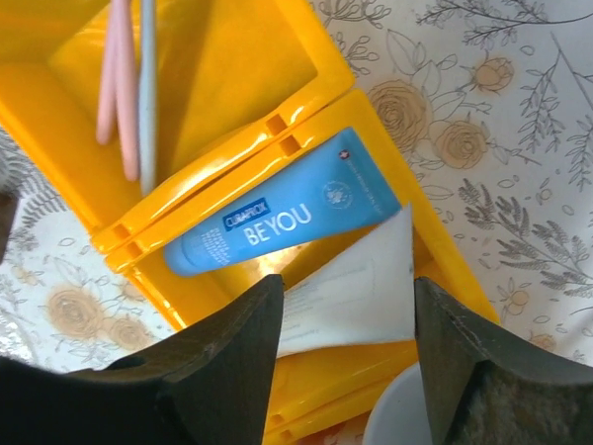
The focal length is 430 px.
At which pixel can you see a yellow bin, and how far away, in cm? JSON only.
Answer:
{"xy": [212, 79], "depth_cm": 24.6}

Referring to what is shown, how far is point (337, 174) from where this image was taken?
0.18m

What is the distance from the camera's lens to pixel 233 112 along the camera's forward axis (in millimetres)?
249

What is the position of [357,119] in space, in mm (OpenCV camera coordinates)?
(23, -39, 161)

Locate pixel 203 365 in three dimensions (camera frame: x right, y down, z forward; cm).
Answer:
(-1.5, 2.4, 7.3)

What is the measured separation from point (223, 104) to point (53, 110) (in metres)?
0.09

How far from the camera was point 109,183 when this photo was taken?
10.08 inches

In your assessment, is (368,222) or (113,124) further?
(113,124)

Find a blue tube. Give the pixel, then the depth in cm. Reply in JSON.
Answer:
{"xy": [286, 218], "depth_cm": 20.3}

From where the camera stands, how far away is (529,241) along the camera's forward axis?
0.24 metres

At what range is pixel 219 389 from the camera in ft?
0.26

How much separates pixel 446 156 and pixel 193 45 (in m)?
0.15

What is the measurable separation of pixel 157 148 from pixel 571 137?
23.6 centimetres

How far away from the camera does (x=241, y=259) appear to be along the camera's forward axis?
23.3 cm

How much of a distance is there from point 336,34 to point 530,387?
0.702ft

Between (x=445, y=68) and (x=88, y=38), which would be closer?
(x=445, y=68)

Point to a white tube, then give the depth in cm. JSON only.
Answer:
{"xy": [352, 286], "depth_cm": 19.2}

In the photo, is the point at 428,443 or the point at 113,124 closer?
the point at 428,443

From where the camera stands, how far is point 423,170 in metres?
0.24

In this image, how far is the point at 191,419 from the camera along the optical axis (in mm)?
65
